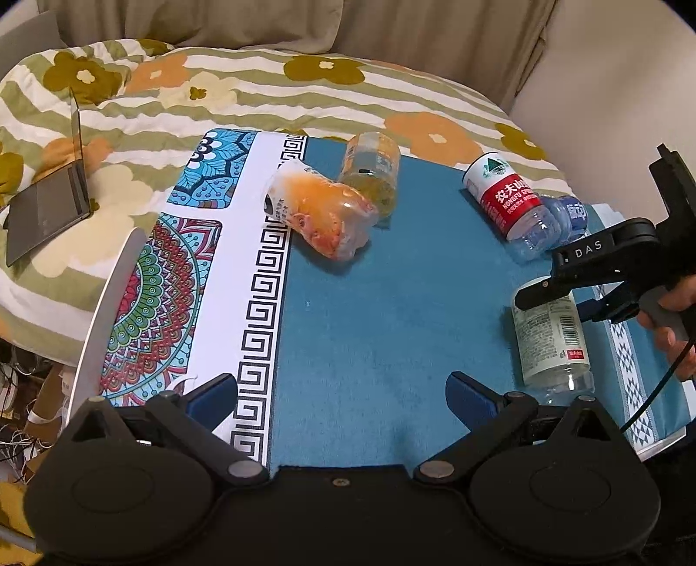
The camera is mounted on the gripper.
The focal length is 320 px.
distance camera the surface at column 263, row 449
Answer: 19.4 centimetres
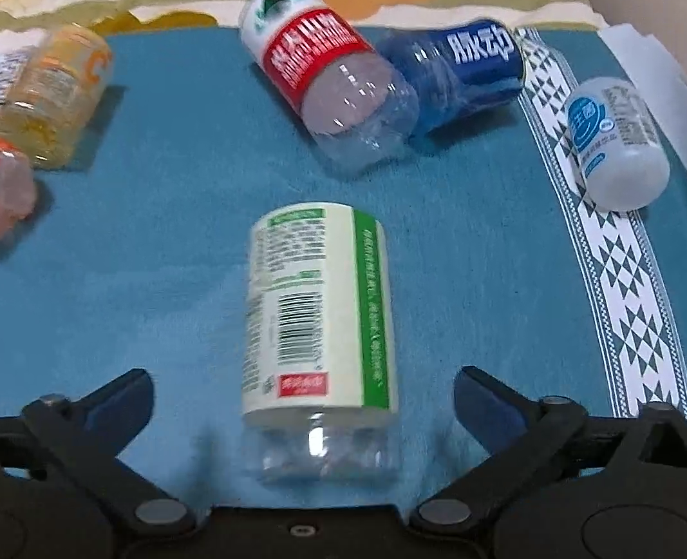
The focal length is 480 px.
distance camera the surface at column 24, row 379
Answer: 20.6 centimetres
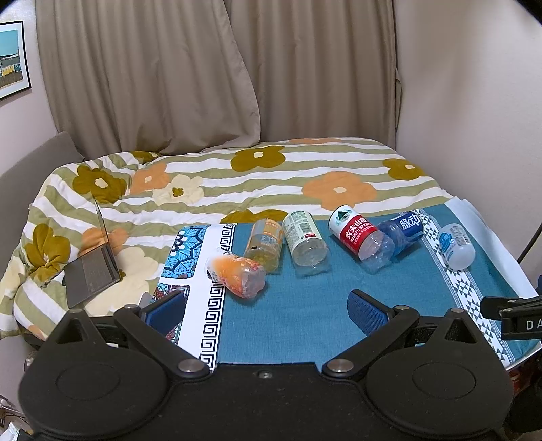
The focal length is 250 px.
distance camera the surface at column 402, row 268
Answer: 40.2 centimetres
